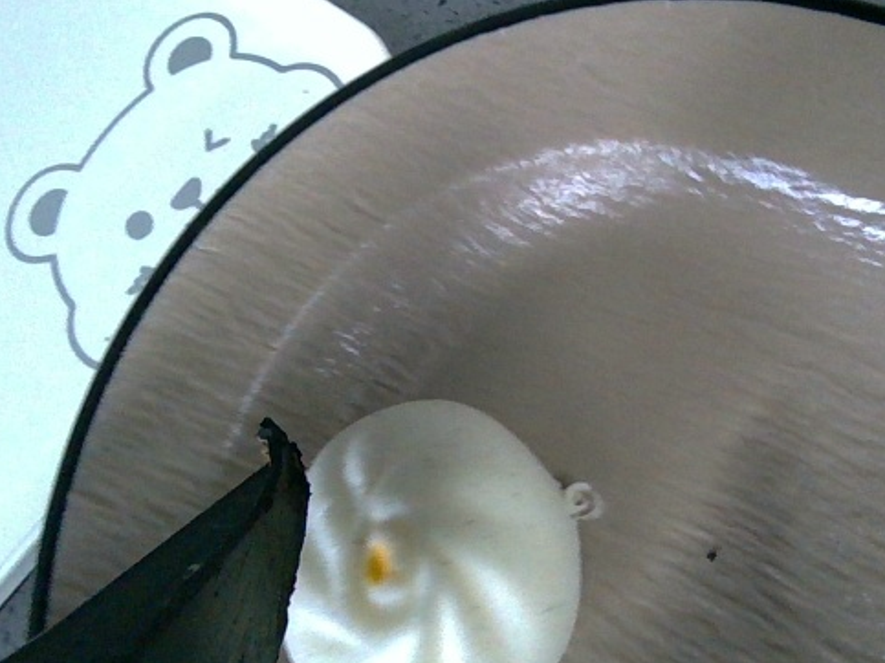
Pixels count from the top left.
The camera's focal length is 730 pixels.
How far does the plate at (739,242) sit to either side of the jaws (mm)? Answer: Approximately 32 millimetres to the right.
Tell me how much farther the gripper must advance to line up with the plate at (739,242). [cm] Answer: Around 5.8 centimetres forward.
